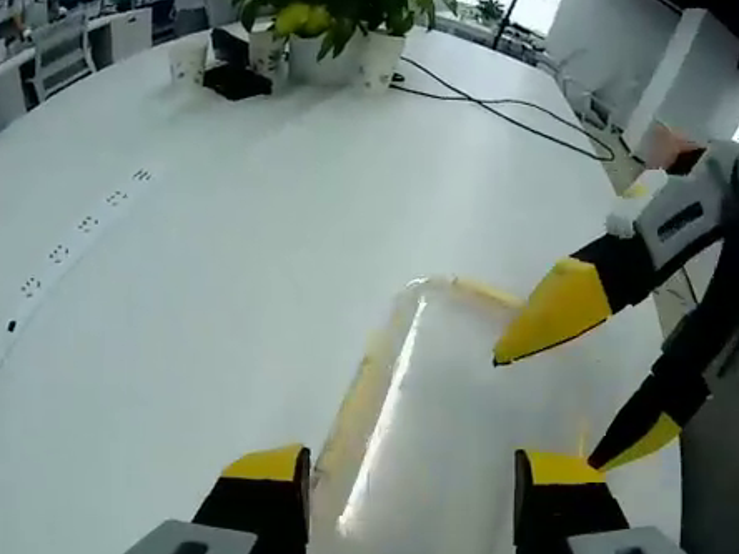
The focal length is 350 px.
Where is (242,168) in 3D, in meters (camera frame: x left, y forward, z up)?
(0.137, 0.344, 0.113)

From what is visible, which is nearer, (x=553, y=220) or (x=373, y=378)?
(x=373, y=378)

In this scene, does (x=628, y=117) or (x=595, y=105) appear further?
(x=628, y=117)

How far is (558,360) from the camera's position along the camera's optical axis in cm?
25.1

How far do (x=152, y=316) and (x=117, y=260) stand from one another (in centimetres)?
7.6

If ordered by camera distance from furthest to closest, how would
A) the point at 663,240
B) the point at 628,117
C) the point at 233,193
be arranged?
the point at 628,117 > the point at 233,193 > the point at 663,240

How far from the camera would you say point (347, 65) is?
0.503 m

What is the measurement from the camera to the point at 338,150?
396 mm

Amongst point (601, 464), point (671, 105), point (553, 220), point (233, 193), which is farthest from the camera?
point (671, 105)

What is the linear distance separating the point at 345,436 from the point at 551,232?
12.81 inches

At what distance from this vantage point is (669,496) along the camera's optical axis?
0.169 m

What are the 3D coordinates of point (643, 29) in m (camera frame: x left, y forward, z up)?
(-3.030, 2.354, 2.990)

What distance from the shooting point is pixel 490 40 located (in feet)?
8.556

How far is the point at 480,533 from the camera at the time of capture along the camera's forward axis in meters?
0.158

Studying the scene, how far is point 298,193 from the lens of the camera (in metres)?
0.329

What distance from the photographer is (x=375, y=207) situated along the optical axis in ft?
1.098

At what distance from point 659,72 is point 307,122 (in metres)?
4.643

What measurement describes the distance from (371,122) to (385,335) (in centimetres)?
34.3

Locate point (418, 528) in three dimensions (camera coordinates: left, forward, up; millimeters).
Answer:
(-23, 158, -140)

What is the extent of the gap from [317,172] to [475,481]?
12.49 inches

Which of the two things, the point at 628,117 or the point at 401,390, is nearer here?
the point at 401,390

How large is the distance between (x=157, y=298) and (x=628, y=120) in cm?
506.4

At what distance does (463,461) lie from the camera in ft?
0.621
